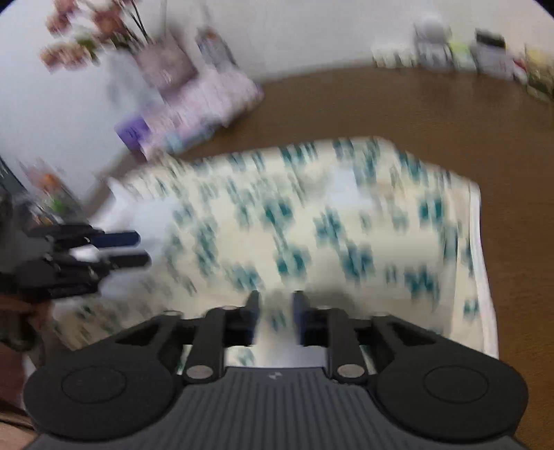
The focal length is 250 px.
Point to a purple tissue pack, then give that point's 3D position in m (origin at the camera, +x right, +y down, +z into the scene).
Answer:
(133,133), at (-0.369, -0.257, 0.560)

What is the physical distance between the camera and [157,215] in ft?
1.12

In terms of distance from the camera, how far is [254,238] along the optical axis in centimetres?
25.6

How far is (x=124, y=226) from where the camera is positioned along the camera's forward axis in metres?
0.36

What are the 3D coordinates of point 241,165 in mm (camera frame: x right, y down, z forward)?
(-46, -90, 336)

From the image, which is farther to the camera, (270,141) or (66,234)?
(270,141)

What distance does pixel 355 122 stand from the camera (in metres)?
0.34

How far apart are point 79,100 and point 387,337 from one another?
50.76 inches

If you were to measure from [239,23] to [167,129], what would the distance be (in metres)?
0.35

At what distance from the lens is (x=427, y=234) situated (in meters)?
0.19

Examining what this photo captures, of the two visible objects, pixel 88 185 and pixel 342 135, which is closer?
pixel 342 135

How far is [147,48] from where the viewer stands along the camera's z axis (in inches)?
18.70

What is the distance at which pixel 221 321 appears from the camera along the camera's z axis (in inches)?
3.35

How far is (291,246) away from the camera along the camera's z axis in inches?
9.30

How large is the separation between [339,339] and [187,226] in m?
0.27

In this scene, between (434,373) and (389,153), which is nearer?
(434,373)

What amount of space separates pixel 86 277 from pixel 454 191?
0.34 metres

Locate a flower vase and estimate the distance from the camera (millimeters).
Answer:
(163,66), 524 millimeters

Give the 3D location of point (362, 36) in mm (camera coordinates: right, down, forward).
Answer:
(207, -470, 461)
